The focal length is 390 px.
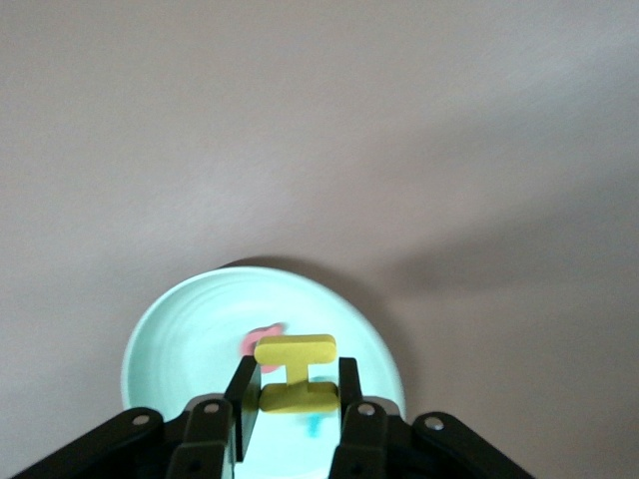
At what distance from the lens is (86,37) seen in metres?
0.263

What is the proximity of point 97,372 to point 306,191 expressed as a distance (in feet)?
0.742

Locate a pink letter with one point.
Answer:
[248, 345]

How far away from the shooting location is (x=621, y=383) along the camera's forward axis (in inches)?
10.14

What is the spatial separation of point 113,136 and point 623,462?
16.67 inches

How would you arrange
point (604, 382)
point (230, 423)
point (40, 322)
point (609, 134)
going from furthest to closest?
point (40, 322)
point (604, 382)
point (609, 134)
point (230, 423)

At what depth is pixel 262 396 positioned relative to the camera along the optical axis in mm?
146

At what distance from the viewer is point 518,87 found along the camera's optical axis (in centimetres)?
23.4

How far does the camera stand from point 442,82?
0.239 metres

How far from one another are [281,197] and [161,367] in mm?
157

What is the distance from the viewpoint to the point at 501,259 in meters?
0.253

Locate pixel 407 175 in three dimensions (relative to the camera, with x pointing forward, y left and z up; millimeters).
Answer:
(252, -55, 45)

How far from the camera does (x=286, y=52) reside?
24.8cm

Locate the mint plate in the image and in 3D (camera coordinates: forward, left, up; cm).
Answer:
(170,344), at (28.6, 11.3, -7.5)

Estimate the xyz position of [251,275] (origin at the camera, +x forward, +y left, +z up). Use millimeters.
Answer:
(257, 47, -21)

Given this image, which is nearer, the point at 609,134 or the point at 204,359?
the point at 609,134

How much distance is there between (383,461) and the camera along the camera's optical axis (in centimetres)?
8.8

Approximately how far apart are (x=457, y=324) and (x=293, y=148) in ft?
0.539

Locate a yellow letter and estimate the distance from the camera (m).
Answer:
(295, 350), 0.140 m

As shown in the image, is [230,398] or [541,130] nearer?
[230,398]
